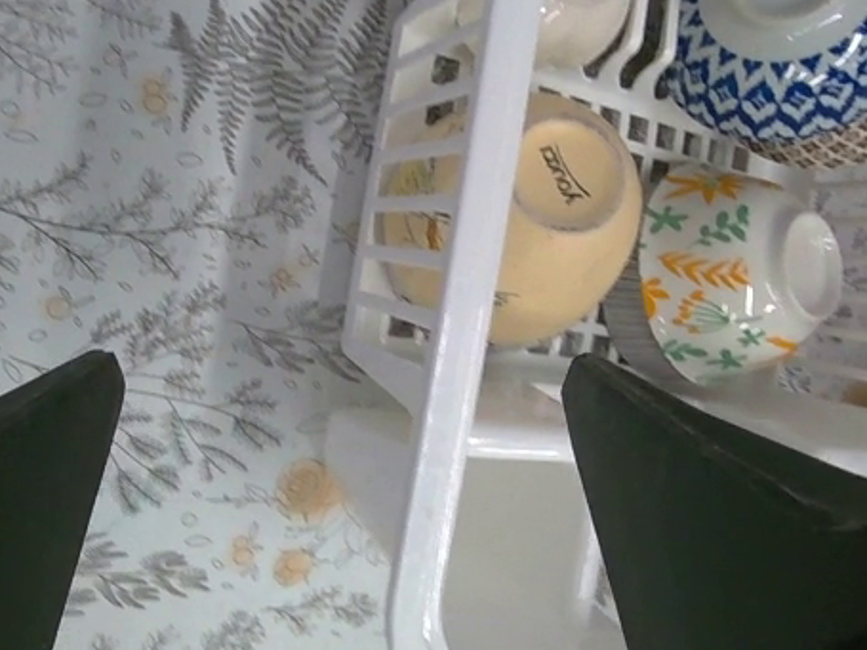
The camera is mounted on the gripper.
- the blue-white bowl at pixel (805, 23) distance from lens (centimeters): 30.5
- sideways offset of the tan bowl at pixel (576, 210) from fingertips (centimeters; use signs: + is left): -8.6
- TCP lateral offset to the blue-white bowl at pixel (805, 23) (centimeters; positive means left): -18.9
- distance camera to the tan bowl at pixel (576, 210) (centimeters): 28.2
